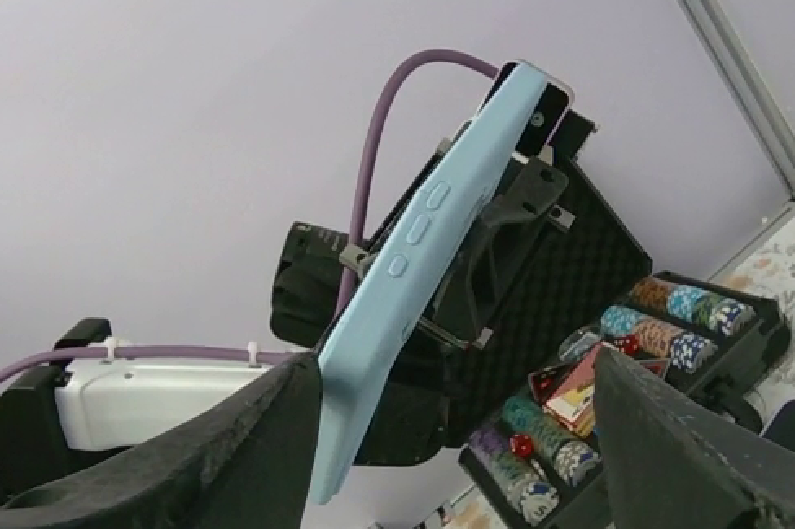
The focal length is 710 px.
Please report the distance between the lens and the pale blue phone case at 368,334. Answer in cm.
approx. 18.3 centimetres

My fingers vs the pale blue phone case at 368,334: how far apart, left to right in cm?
left by 2.3 centimetres

